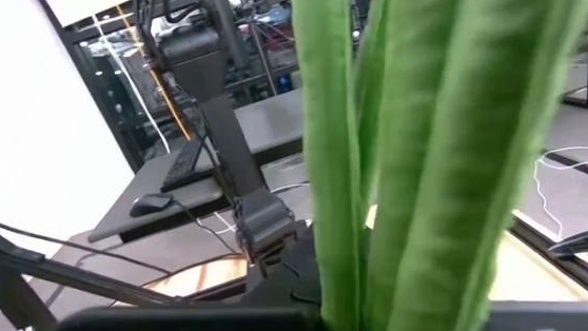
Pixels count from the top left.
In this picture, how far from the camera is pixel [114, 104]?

3.31 m

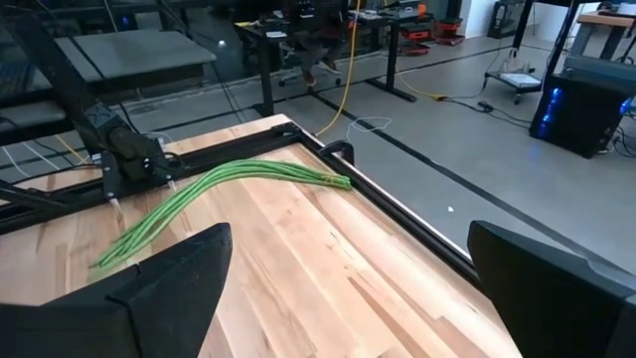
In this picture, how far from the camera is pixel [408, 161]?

2.36 m

